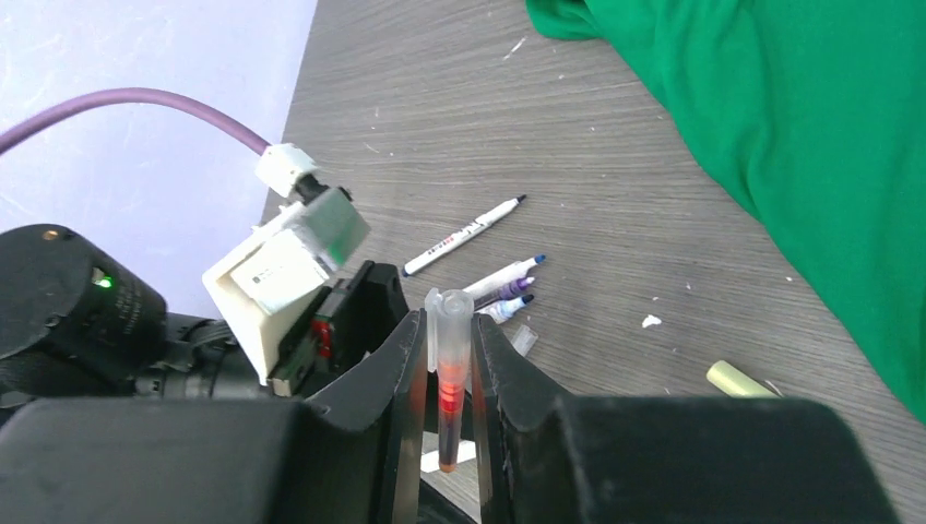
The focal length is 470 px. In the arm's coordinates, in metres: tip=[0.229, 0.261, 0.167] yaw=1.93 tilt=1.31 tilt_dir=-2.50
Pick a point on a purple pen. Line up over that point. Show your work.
Purple pen: pixel (512, 289)
Going straight down, the gripper lands at: (656, 364)
Error right in the picture ≈ -0.087 m
Error up in the picture ≈ 0.056 m
Picture right, in the arm's axes = (cos(yaw), sin(yaw)) = (cos(1.93), sin(1.93)) = (-0.352, 0.936)
Picture up, in the arm's axes = (-sin(yaw), cos(yaw)) = (-0.936, -0.352)
Move = error right * picture right + error up * picture up = -0.087 * (-0.352, 0.936) + 0.056 * (-0.936, -0.352) = (-0.022, -0.101) m
Goal = tip + move = (0.229, 0.261) + (-0.022, -0.101) = (0.207, 0.160) m
Distance to move = sqrt((-0.022)^2 + (-0.101)^2) = 0.103 m
Lined up before moving (within 0.02 m)? 0.103 >= 0.02, so no
